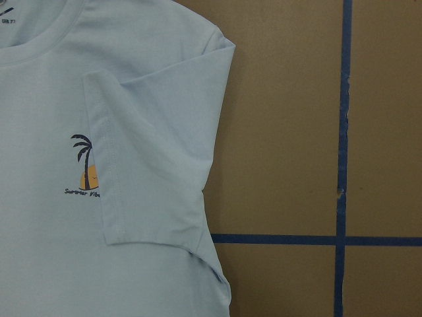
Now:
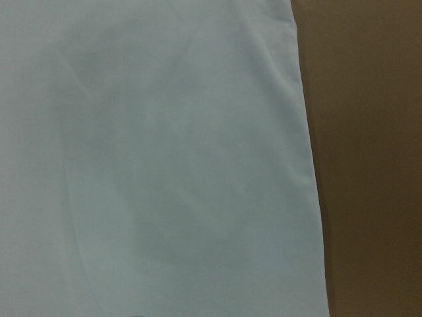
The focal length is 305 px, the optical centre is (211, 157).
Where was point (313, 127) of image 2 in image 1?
out of view
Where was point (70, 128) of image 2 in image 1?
out of view
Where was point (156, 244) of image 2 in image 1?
out of view
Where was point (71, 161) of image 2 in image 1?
out of view
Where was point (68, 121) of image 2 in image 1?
out of view
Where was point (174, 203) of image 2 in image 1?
out of view
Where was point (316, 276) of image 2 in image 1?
out of view
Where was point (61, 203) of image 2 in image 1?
out of view
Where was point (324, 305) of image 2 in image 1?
out of view
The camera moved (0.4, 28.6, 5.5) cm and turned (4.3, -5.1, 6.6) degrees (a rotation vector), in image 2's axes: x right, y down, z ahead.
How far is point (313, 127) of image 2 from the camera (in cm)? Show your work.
In image 1: out of view, so can't triangulate
Depth by eye ≈ 24.3 cm
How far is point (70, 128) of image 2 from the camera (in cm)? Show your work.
In image 1: out of view, so can't triangulate
Depth by eye ≈ 25.5 cm
